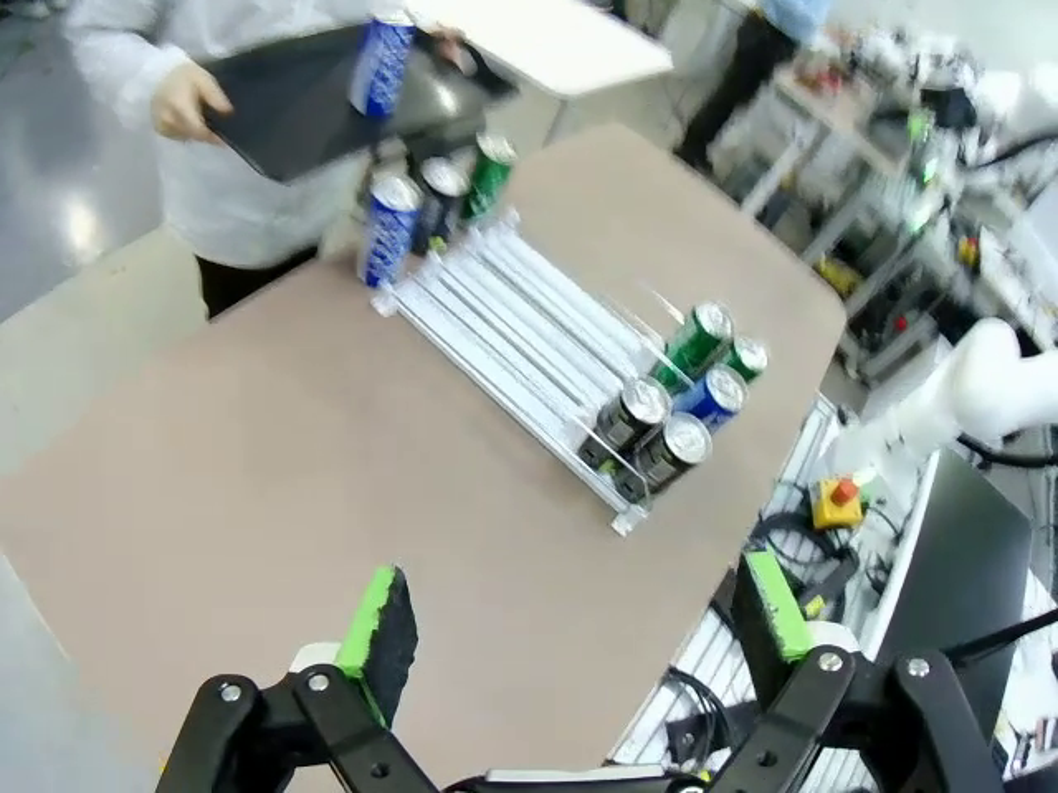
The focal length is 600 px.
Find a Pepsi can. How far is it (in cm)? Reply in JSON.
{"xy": [714, 400], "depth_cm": 57.1}
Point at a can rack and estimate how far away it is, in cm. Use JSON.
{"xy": [546, 347], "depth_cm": 70.8}
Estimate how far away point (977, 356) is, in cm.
68.6
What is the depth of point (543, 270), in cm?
77.2
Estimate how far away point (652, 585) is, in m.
0.611
